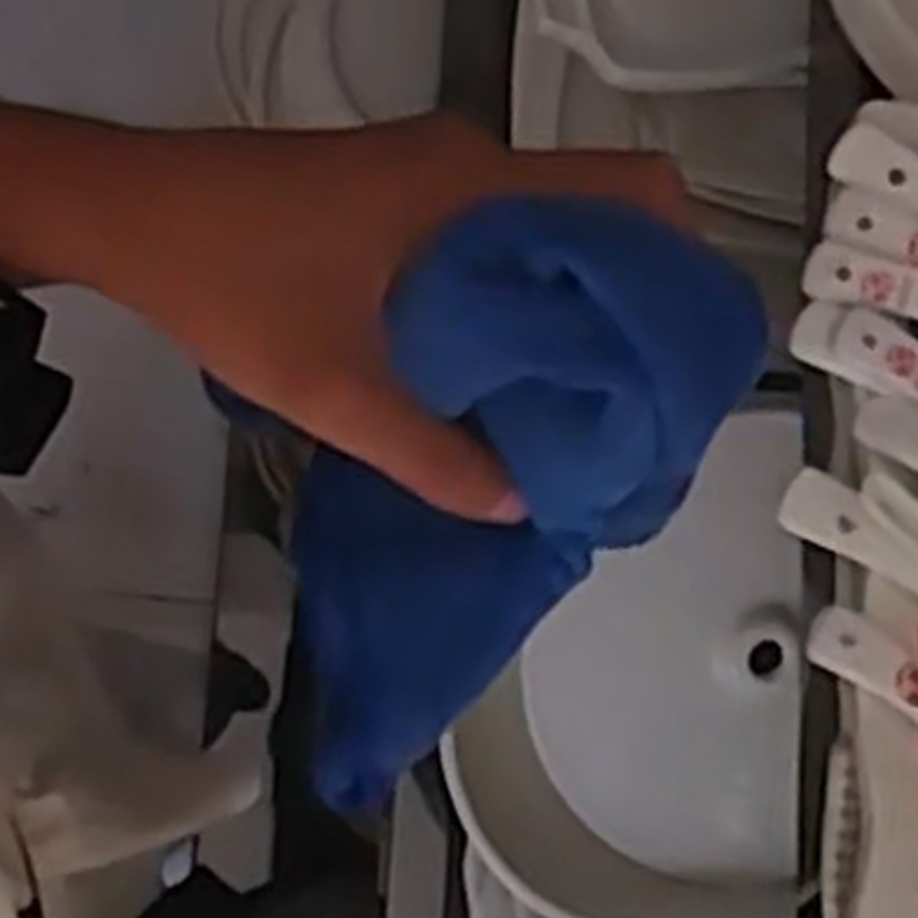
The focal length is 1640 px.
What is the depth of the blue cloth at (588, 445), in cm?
35.1
